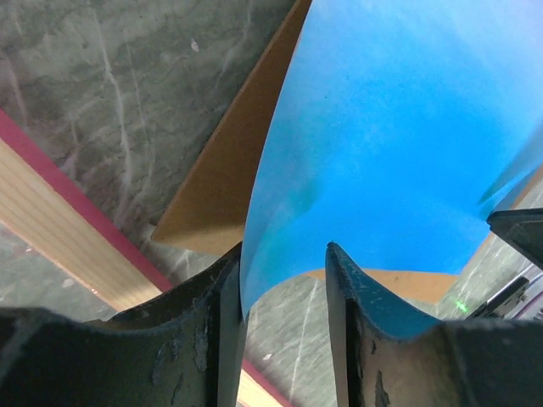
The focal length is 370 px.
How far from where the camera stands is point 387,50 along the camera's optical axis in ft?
0.492

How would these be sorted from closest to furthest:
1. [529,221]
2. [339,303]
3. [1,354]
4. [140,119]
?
[1,354] < [339,303] < [140,119] < [529,221]

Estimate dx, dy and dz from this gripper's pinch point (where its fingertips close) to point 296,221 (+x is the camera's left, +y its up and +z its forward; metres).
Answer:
(-0.005, 0.010, 0.026)

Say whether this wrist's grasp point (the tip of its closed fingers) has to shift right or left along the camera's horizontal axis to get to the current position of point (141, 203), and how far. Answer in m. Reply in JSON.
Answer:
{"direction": "left", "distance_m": 0.055}

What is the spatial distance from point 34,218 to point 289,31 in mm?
102

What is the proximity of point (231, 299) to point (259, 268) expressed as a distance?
6.7 centimetres

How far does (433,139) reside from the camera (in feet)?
0.654

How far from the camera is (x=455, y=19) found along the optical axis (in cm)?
15.9

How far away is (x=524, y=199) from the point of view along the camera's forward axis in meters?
0.334

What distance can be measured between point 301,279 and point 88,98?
147 millimetres

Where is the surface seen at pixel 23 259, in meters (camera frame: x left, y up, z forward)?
(0.083, -0.019, 0.129)

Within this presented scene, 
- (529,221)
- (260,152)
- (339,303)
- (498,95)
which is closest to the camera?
(339,303)

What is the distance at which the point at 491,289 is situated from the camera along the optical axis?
438 mm

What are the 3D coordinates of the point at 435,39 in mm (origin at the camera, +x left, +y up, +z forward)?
(-75, 75, 160)

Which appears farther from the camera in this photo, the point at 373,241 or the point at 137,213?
the point at 373,241

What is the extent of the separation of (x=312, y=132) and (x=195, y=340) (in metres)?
0.106

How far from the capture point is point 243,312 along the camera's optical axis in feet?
0.389

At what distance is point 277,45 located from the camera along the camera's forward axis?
0.128 metres

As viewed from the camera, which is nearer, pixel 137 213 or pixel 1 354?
pixel 1 354

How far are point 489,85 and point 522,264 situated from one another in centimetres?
36.0

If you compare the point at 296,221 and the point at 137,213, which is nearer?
the point at 137,213

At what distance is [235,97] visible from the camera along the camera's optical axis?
13.4 centimetres

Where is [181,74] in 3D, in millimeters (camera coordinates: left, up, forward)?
(29, 42, 121)

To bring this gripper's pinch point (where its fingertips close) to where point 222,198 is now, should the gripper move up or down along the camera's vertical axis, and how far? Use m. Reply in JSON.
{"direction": "up", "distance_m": 0.020}

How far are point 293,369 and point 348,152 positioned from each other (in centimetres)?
18.3

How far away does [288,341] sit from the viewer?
9.74 inches

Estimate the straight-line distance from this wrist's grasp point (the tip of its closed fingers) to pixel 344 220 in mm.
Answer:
56
